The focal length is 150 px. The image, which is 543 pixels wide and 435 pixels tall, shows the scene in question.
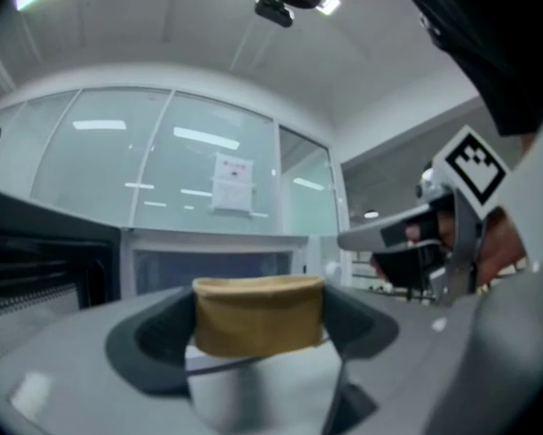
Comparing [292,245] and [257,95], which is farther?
[257,95]

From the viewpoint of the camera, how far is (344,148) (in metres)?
1.899

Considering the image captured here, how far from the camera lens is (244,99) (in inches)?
52.44

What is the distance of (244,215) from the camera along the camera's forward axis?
111.3 centimetres

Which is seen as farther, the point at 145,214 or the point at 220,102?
the point at 220,102

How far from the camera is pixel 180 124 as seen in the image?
95.1 centimetres

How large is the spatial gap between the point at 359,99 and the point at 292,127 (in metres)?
1.219

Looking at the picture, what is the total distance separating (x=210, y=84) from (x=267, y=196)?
1391mm

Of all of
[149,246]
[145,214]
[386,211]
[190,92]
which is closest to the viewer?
[149,246]

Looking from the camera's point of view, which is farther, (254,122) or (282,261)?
(254,122)

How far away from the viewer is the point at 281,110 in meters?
1.574

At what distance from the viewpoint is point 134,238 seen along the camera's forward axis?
0.151 meters

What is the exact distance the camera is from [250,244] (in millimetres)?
243

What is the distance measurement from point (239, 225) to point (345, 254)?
1.318 m

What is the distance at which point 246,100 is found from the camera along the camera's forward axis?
134.2 cm

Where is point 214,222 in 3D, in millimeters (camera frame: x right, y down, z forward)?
(-409, 38, 986)

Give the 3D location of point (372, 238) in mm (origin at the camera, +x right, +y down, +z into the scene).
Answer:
(103, 21, 133)

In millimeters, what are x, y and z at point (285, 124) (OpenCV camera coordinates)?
(179, -1089, 1533)

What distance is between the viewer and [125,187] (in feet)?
2.294

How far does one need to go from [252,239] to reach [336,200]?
69.98 inches

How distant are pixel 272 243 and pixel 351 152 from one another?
212.0 centimetres

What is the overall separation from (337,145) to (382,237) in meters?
2.358

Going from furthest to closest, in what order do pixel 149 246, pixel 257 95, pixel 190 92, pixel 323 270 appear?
pixel 257 95 > pixel 190 92 > pixel 323 270 > pixel 149 246
